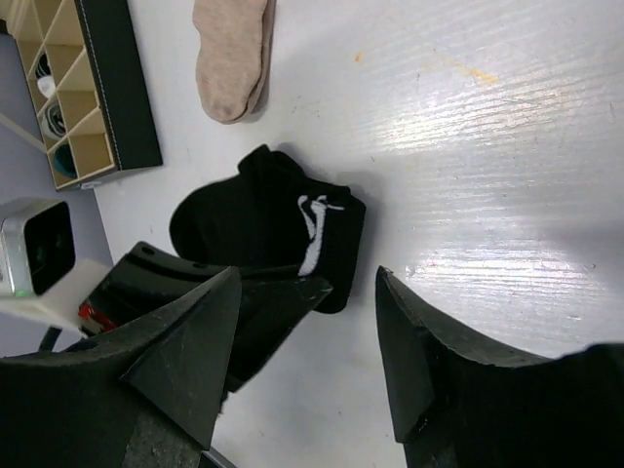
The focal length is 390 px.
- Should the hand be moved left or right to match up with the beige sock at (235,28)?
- I'm going with left.
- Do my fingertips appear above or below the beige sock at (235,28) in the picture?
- The fingertips appear below the beige sock at (235,28) in the picture.
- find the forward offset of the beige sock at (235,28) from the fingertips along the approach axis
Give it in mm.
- It's 196 mm.
